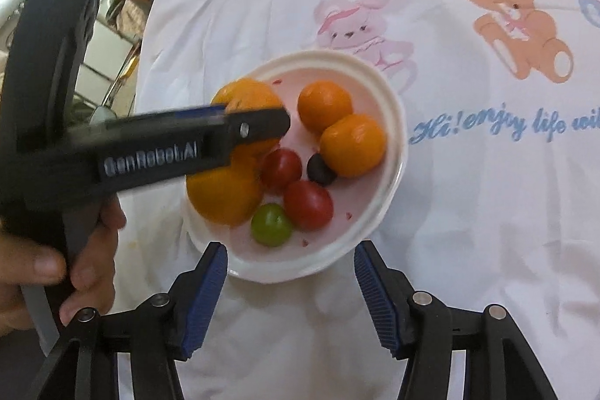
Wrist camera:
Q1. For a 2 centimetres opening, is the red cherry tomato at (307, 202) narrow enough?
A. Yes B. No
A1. B

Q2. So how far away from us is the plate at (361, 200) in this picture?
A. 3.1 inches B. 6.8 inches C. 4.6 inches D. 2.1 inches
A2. B

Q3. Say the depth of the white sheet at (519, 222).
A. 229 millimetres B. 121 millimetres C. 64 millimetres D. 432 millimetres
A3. B

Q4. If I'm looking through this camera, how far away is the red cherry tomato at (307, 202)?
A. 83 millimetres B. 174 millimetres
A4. B

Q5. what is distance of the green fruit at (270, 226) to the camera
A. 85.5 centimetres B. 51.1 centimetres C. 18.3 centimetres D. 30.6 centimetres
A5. C

